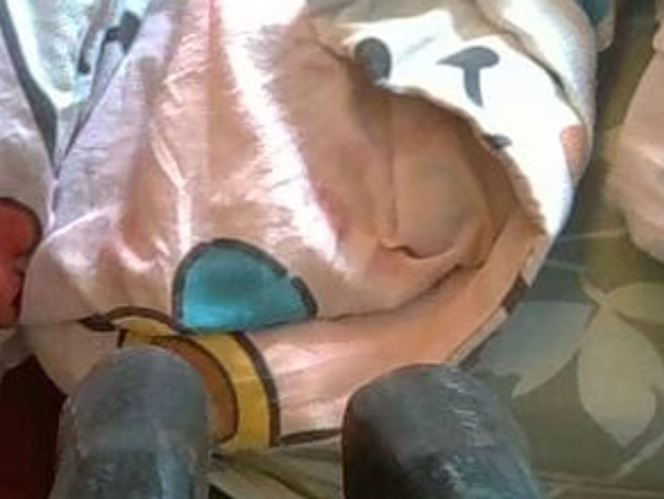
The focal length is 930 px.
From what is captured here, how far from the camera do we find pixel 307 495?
1.471 ft

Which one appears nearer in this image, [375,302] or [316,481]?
[375,302]

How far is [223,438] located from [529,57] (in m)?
0.17

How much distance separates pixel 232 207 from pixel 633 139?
131mm

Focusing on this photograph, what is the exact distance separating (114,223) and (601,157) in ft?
0.57

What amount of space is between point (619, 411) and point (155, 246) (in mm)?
178

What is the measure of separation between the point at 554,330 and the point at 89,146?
0.19 m

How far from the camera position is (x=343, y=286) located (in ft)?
1.05

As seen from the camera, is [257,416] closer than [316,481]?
Yes

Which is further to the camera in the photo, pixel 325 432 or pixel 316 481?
pixel 316 481

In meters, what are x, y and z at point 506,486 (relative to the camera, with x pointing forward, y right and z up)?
(0.072, 0.013, -0.018)

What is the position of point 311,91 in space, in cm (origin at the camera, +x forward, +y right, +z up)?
(33.5, -0.9, 5.5)

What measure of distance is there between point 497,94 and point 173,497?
25.5 centimetres

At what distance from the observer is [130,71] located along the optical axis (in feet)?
1.21

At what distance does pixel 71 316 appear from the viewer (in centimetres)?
35.8

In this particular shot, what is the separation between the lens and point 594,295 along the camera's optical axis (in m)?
0.33

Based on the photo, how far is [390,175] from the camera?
324mm

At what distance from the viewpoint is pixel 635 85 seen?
33.0 cm

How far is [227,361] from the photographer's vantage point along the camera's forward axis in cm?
32.3

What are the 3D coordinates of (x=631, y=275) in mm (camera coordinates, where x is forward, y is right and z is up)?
(324, 99, -10)

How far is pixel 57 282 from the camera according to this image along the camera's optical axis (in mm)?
354
